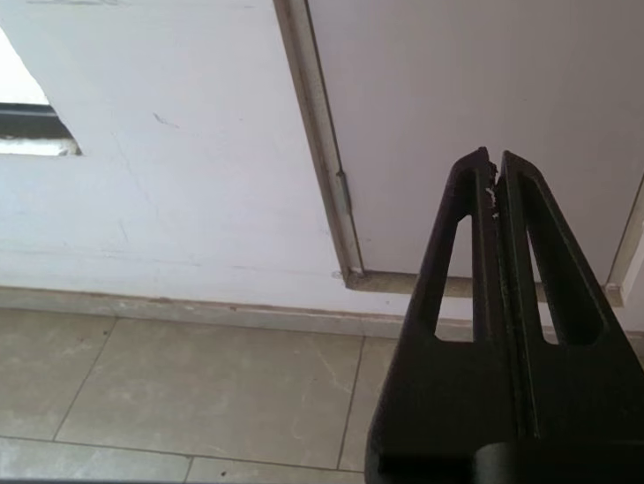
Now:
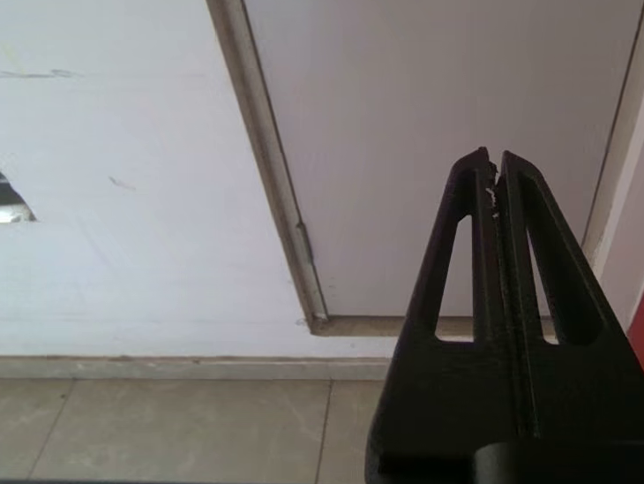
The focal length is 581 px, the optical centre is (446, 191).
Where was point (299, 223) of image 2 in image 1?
[339, 172]
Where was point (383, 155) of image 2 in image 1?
[428, 102]
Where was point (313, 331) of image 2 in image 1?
[348, 285]
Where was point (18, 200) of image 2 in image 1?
[67, 134]
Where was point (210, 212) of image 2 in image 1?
[250, 155]
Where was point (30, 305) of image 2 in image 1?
[76, 240]
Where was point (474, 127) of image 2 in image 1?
[525, 76]
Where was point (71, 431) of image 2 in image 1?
[112, 366]
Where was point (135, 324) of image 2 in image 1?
[175, 266]
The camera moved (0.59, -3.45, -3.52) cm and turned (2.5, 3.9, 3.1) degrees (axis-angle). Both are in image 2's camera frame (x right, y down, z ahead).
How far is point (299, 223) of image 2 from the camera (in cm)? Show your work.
Same point in image 1: (339, 172)
Lens distortion: small
Corrected for the turn = (339, 172) rotated by (-2.5, -3.9, -3.1) degrees = (297, 204)
Shift in y = 204 - 223 = -19 px
Pixels from centre = 204 - 191 = 13 px
Depth = (focal length * move down - pixels from centre * move ahead) / shift = (581 * (-3.45) - 13 * (-3.52)) / (-19) = (-2004.45 - (-45.76)) / (-19) = -1958.69 / (-19) = 103.1 cm
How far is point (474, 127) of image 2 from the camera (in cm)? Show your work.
Same point in image 1: (525, 76)
Lens distortion: small
Corrected for the turn = (525, 76) rotated by (-2.5, -3.9, -3.1) degrees = (479, 100)
Shift in y = 100 - 127 = -27 px
Pixels from centre = 100 - 191 = -91 px
Depth = (focal length * move down - pixels from centre * move ahead) / shift = (581 * (-3.45) - (-91) * (-3.52)) / (-27) = (-2004.45 - 320.32) / (-27) = -2324.77 / (-27) = 86.1 cm
